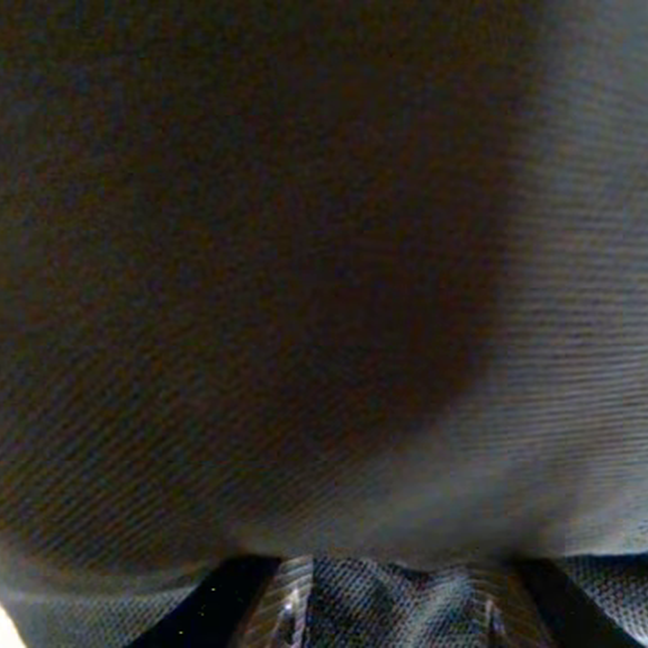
is it lined up with the dark fabric at pixel column 411, row 288 within 2 centimeters or not
Reply YES or NO.
NO.
What's the depth of the dark fabric at pixel column 411, row 288 in this frame? No need to be exact. Answer in a sentence.
From where the picture was taken, the dark fabric at pixel column 411, row 288 is about 8 centimeters away.
